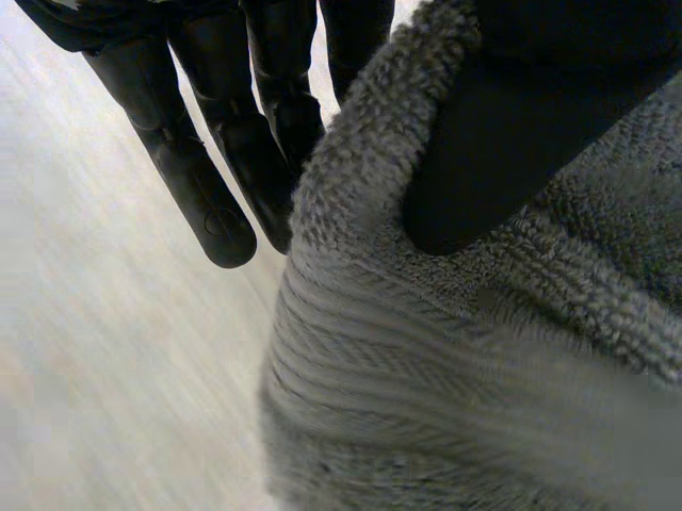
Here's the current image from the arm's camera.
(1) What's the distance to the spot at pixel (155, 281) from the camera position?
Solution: 53.9 cm
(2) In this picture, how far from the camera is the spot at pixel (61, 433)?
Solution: 47.2 cm
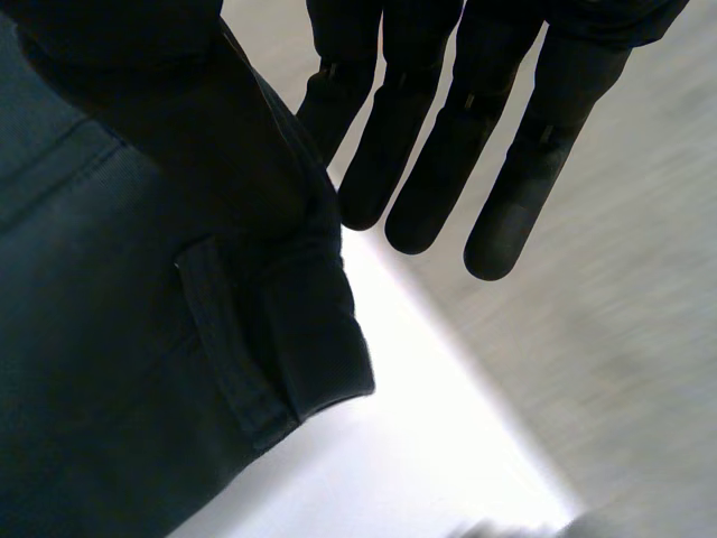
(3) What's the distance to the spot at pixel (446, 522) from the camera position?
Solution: 39.0 cm
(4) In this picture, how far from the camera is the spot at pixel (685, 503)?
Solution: 50.2 cm
